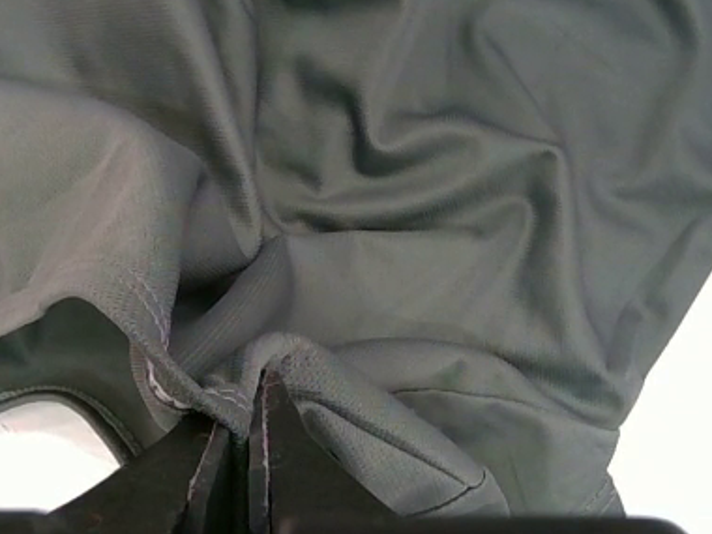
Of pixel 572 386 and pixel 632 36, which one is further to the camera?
pixel 632 36

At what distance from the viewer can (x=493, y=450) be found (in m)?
0.269

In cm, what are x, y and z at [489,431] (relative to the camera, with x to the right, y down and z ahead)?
(4.8, 6.0, 26.8)

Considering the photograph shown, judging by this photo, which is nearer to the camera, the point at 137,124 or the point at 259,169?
the point at 137,124

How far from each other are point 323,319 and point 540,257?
84 mm

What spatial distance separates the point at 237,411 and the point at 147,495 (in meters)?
0.035

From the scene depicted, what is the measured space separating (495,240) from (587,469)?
91 mm

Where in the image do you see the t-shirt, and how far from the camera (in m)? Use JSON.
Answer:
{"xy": [430, 107], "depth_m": 0.274}

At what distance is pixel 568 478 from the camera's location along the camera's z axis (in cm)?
27.4

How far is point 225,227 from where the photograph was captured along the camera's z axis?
0.816 ft

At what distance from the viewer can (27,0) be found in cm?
25.3

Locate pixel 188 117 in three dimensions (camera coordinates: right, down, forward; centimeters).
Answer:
(-5.8, -5.1, 25.0)

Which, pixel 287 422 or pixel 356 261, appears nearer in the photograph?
pixel 287 422

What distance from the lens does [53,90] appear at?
24.3 centimetres

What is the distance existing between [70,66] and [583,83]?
0.633ft

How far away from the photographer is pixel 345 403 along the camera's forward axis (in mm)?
190

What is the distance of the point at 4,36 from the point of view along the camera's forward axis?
25.2 centimetres

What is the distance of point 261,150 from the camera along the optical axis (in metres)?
0.267
